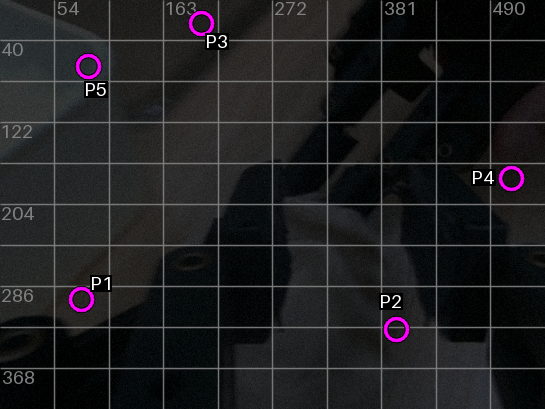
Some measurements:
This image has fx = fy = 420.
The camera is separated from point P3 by 301 millimeters.
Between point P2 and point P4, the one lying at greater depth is point P4.
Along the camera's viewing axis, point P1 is 184 millimeters out.
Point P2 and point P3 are 249 millimeters apart.
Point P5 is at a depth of 166 millimeters.
